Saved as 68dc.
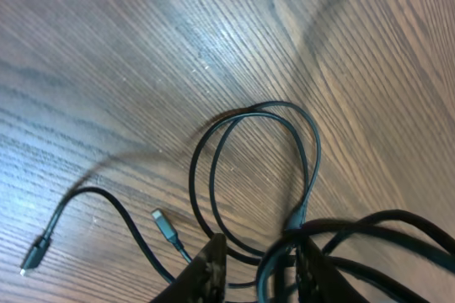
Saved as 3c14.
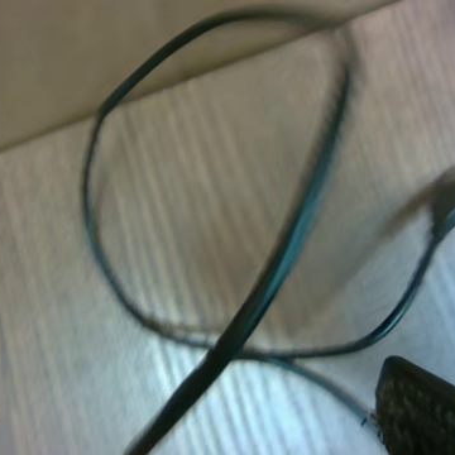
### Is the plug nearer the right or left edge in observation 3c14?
right

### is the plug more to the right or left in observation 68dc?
left

